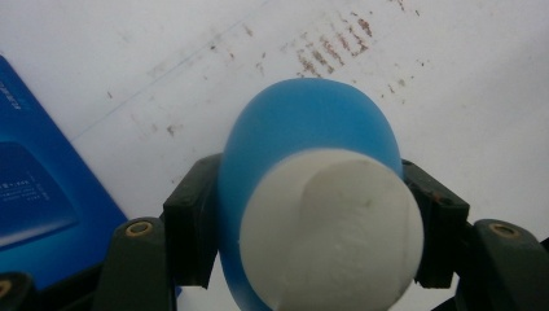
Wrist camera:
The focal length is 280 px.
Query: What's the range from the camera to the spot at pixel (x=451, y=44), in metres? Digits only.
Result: 0.229
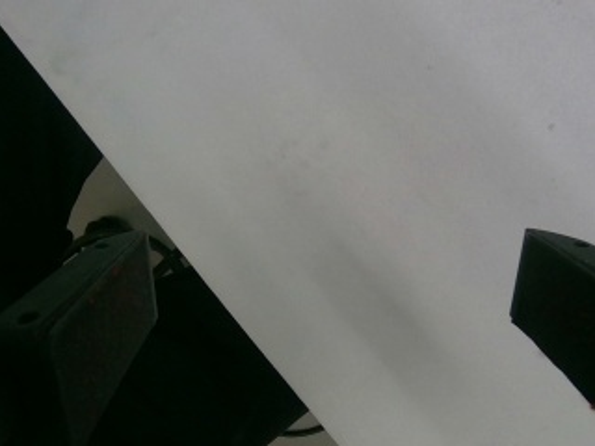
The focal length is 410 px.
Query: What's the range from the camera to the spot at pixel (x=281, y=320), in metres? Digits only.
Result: 0.187
